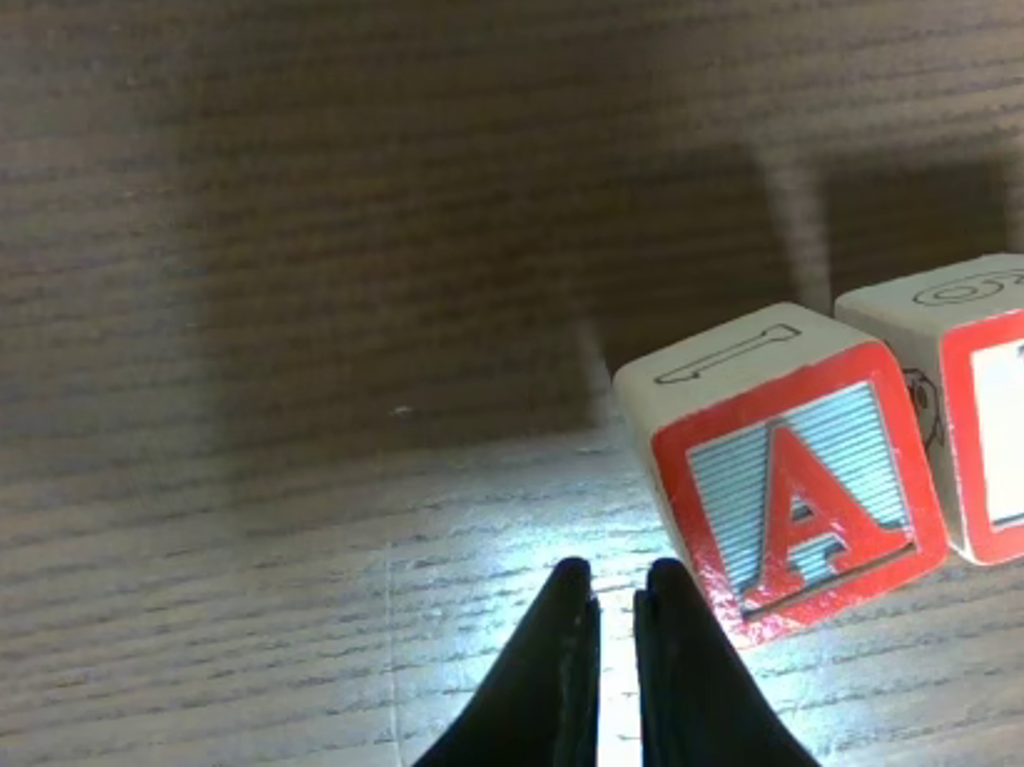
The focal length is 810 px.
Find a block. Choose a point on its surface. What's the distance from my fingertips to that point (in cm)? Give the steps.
Where the fingertips would meet: at (604, 605), depth ≈ 9.5 cm
Block: at (768, 409), depth ≈ 8.9 cm
Ahead = object depth − fingertip depth = 8.9 − 9.5 = -0.6 cm
Right of the fingertips ≈ 1.8 cm
Down from the fingertips ≈ -2.4 cm
Total distance = √(ahead² + right² + down²) = √((-0.6)² + 1.8² + (-2.4)²) = 3.1 cm
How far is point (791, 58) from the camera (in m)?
0.115
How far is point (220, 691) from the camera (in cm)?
11.7
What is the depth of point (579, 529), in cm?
12.1
